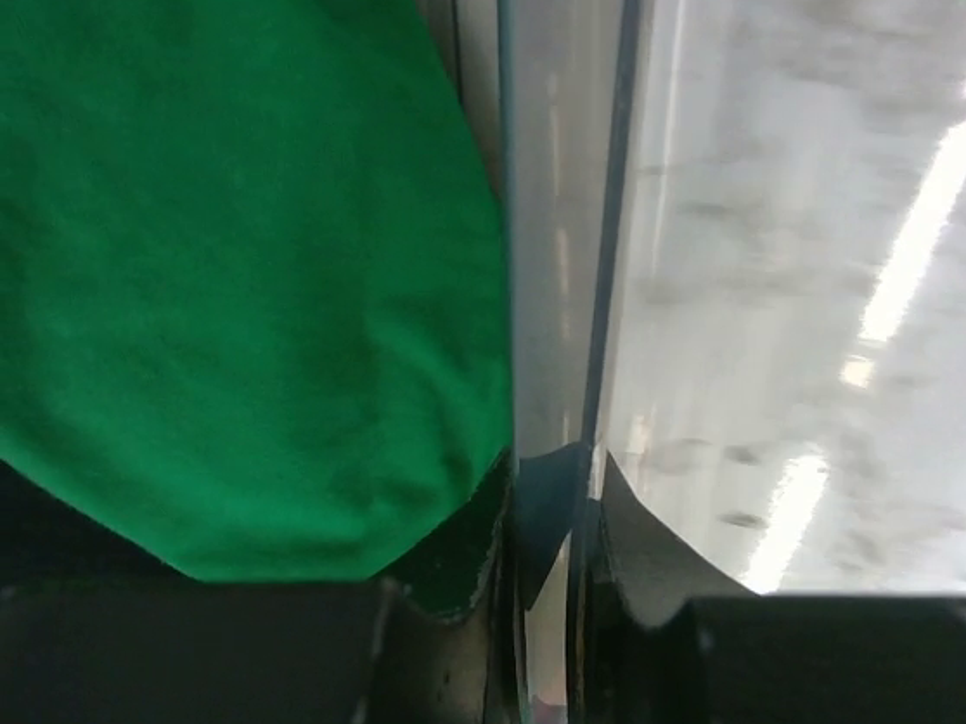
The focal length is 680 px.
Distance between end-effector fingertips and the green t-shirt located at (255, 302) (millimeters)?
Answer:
80
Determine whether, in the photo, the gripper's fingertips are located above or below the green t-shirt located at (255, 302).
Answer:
below
